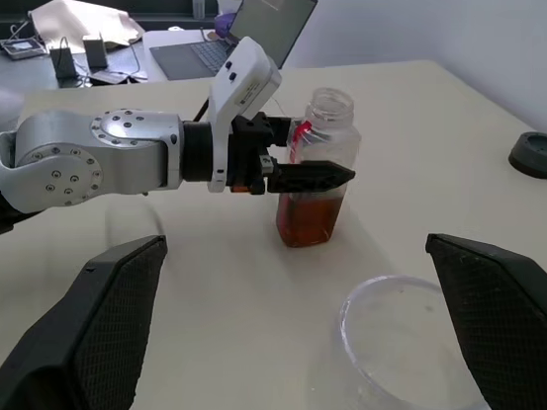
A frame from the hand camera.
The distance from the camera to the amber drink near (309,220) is 37.4 centimeters.
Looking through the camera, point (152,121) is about 29.1 centimeters away.
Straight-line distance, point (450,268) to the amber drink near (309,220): 28.0 centimeters.
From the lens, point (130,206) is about 41.8 centimeters away.
